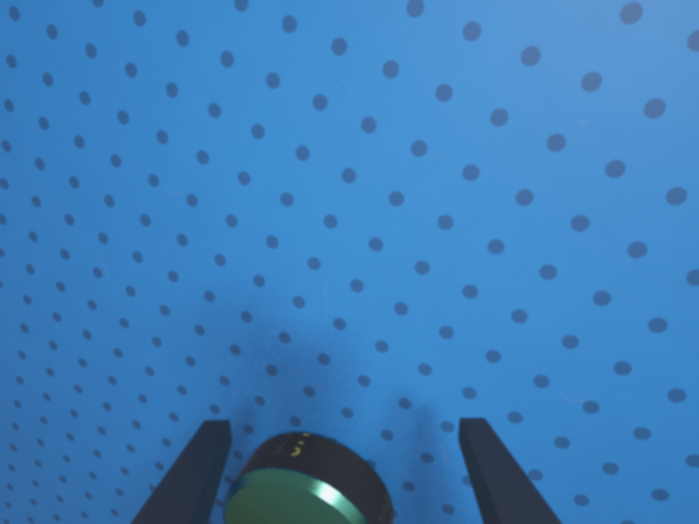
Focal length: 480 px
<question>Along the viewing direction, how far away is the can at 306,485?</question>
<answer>approximately 8.7 inches</answer>
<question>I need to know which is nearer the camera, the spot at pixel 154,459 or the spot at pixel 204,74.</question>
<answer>the spot at pixel 204,74</answer>
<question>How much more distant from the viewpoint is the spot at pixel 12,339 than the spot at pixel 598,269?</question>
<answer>approximately 4.8 inches</answer>
